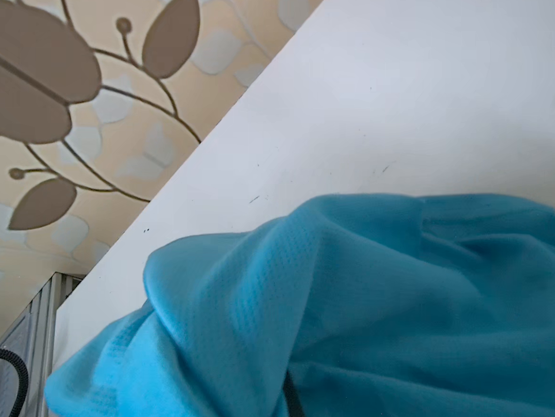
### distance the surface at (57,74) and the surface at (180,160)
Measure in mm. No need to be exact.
approx 196 millimeters

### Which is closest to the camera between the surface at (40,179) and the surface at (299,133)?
It's the surface at (299,133).

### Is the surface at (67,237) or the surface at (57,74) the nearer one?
the surface at (57,74)

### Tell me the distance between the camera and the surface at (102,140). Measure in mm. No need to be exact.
That's 435 millimeters.

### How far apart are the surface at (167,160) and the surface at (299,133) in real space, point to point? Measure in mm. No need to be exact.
Roughly 276 millimeters.

